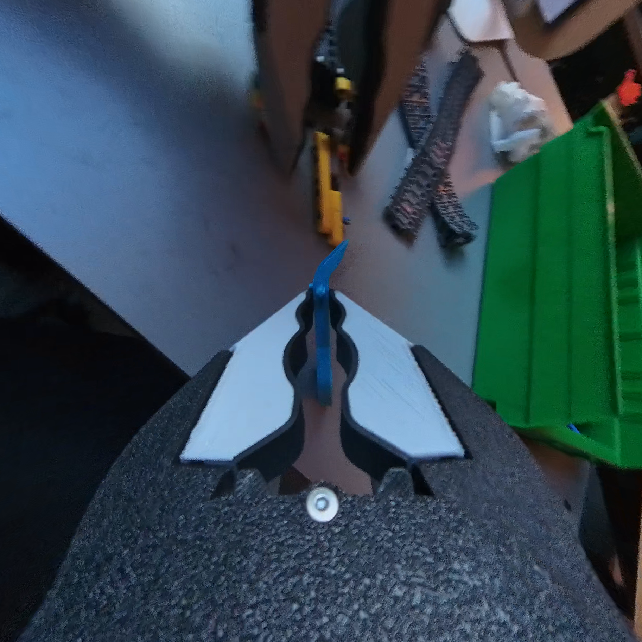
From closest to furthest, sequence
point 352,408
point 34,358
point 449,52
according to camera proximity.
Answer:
1. point 352,408
2. point 34,358
3. point 449,52

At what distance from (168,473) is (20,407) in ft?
0.612

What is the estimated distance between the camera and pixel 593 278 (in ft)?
0.684

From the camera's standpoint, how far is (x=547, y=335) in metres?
0.222

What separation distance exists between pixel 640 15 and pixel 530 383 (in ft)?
5.639

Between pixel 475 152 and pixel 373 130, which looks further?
pixel 475 152

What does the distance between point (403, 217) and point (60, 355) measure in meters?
0.280

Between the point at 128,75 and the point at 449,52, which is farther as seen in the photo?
the point at 449,52

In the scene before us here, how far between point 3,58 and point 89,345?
0.551 feet

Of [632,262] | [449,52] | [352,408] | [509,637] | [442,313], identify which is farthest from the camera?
[632,262]

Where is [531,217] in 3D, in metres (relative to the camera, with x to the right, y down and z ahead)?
(0.204, -0.102, 0.274)

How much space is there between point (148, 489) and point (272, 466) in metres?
0.026

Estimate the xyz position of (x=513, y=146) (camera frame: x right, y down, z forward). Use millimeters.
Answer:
(231, -209, 337)

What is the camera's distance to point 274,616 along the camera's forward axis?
3.9 cm

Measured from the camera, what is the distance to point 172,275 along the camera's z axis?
0.147 meters

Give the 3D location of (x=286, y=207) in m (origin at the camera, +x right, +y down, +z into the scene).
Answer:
(-0.023, -0.075, 0.187)

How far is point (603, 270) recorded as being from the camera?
204 mm

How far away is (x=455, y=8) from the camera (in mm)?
338

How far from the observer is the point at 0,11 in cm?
12.5

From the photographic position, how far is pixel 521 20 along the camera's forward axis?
0.290 m

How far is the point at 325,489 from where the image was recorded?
58 millimetres

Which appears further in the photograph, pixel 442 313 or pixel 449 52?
pixel 449 52

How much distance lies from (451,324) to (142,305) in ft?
0.796
